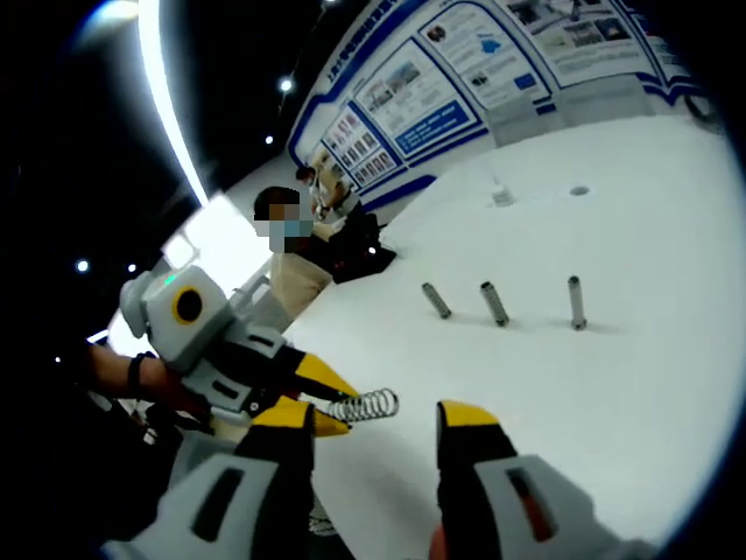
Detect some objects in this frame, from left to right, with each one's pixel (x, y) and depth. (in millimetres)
- gray metal cylinder: [443, 310]; 315 mm
- gray metal cylinder: [487, 289]; 224 mm
- gray metal cylinder: [578, 321]; 168 mm

